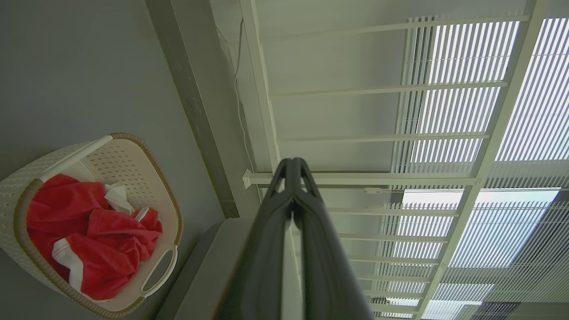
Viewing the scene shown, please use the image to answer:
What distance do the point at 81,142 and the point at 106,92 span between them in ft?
0.404

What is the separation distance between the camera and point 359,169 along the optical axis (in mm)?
1044

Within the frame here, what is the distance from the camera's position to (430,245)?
3.556ft

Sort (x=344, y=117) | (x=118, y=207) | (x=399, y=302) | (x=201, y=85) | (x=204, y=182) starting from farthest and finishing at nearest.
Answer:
(x=399, y=302), (x=344, y=117), (x=204, y=182), (x=201, y=85), (x=118, y=207)

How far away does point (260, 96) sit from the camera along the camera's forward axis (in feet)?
2.566

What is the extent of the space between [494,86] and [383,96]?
0.351 m

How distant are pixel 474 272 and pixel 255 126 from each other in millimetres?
1521

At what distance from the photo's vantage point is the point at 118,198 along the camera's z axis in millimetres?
415

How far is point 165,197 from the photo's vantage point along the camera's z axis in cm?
45.8

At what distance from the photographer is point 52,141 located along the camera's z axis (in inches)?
14.07

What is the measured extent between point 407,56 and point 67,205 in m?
0.950

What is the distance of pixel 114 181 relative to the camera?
0.440 m

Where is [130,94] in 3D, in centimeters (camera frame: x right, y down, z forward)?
(-37.0, -14.1, 51.7)

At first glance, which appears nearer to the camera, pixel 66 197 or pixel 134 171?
pixel 66 197

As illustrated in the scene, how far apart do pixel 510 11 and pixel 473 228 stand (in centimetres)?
97.2

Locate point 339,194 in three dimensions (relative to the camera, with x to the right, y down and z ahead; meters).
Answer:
(0.313, 0.234, 1.194)

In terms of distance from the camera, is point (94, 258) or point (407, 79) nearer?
point (94, 258)

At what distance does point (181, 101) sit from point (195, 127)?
96mm

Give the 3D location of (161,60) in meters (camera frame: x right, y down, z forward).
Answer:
(-0.351, -0.265, 0.615)

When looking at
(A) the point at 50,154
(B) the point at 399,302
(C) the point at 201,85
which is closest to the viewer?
(A) the point at 50,154

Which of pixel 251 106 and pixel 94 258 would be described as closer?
pixel 94 258

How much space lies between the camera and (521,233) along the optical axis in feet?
3.340

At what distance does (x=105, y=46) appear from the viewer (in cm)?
45.6
